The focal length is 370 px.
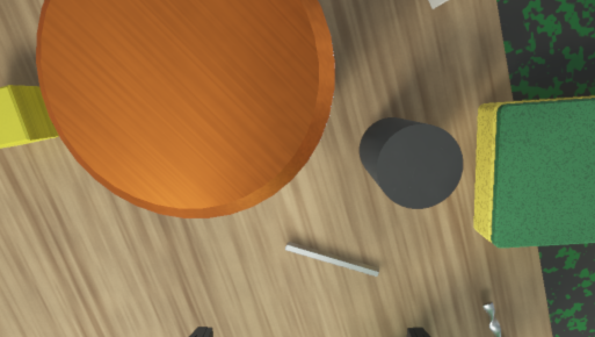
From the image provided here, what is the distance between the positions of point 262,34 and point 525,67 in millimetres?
165

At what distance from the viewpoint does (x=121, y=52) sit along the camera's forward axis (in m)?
0.089

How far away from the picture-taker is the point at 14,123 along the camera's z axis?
0.179 metres

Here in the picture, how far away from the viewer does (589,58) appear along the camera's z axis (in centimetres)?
18.8

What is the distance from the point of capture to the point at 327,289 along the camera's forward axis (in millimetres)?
217

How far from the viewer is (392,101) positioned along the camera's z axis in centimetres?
19.6

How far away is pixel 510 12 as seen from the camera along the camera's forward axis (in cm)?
18.6

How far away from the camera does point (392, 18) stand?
189mm

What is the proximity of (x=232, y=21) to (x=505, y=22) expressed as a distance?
162 mm

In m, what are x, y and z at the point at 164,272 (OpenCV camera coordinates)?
(-0.079, 0.062, 0.219)

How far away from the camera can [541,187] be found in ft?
0.570

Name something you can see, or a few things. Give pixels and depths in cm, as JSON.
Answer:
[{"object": "can", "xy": [184, 62], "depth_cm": 8.9}, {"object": "cylinder", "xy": [412, 162], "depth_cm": 14.6}, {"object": "block", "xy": [7, 116], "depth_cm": 17.9}]

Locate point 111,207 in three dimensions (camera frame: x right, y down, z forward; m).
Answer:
(-0.105, 0.023, 0.213)
